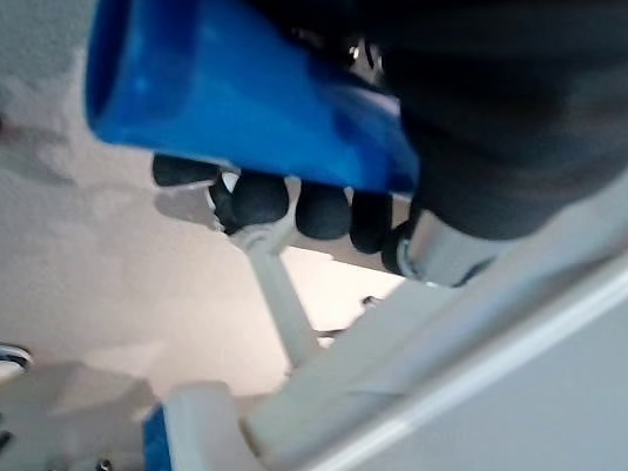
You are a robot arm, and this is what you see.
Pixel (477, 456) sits 5.8 in from the camera.
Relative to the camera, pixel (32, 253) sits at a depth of 23.8 in.
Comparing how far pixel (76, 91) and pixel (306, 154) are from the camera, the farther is pixel (76, 91).
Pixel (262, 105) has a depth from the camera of 2.8 in.
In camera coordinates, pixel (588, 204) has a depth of 5.6 in.
